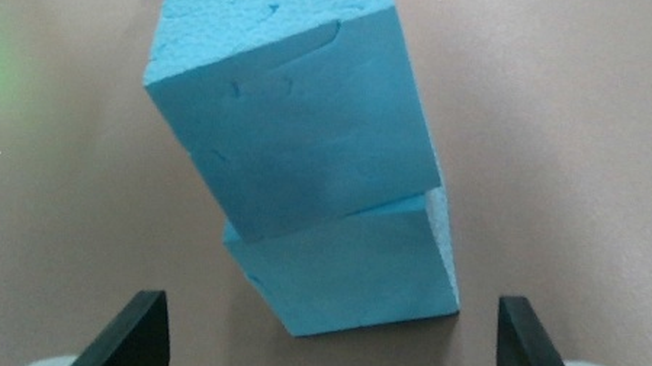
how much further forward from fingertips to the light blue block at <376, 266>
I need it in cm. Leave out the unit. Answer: 1.7
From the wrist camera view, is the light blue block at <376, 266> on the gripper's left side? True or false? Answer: False.
